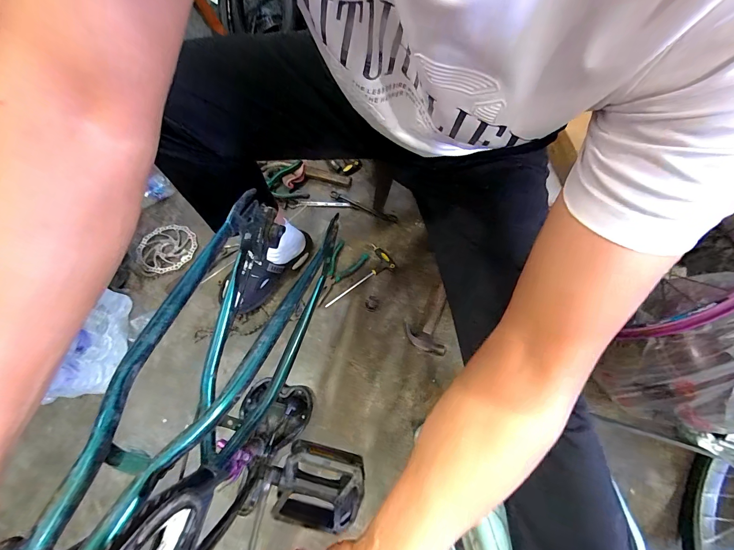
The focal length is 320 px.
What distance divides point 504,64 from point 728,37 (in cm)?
9.5

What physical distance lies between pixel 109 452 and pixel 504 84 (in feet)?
1.32

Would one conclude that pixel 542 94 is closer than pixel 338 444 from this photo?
Yes

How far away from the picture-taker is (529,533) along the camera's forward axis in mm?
416

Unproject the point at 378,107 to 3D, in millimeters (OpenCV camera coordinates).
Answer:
(11, -159, 301)

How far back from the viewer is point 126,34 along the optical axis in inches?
6.88

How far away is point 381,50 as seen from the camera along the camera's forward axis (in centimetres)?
25.9

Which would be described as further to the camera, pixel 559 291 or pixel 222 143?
pixel 222 143

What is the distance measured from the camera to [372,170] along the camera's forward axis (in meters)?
0.95

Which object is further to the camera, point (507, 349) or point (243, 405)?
point (243, 405)

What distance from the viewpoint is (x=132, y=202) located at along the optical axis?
226mm

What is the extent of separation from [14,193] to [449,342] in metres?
0.73

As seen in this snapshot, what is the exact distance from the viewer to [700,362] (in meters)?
0.48

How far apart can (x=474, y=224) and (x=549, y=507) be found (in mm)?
404

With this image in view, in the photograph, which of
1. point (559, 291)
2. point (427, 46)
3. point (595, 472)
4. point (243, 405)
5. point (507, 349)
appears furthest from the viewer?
point (243, 405)

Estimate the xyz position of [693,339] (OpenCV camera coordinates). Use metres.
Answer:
(0.502, 0.099, 0.487)

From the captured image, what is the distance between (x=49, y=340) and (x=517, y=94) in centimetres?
34.3

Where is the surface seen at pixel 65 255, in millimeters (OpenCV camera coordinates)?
(-189, -12, 199)

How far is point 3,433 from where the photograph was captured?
19.8 centimetres

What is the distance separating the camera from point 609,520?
398 millimetres

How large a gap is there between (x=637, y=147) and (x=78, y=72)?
1.027 feet

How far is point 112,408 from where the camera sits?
26.2 cm

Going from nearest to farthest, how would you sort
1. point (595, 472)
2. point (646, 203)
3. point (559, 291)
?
point (646, 203), point (559, 291), point (595, 472)
